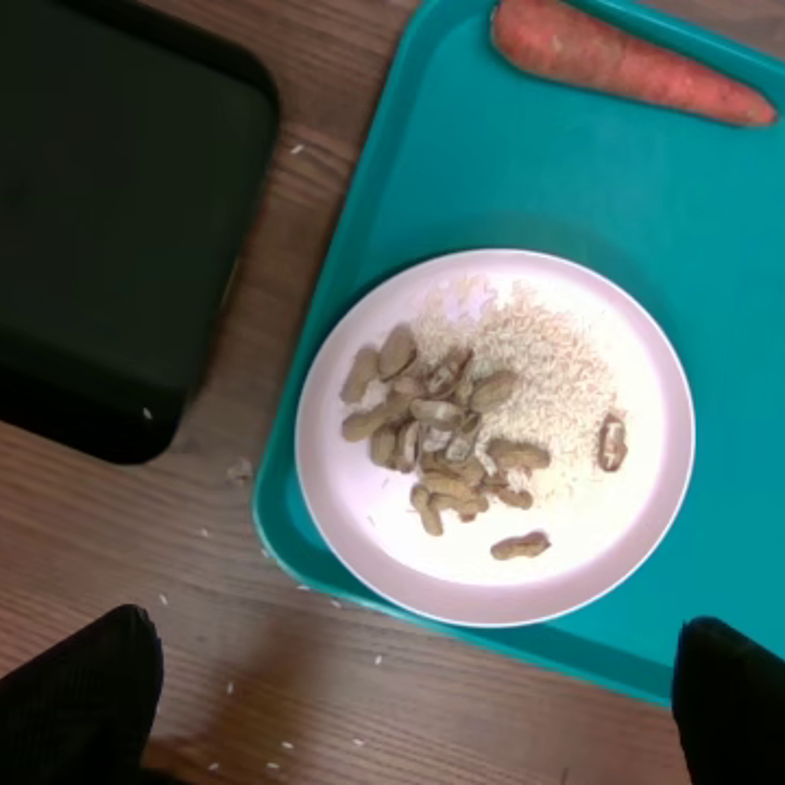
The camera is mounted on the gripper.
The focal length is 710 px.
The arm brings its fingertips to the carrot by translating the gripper 54 millimetres to the right, 75 millimetres up and 243 millimetres forward.
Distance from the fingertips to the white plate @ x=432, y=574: 276 millimetres.
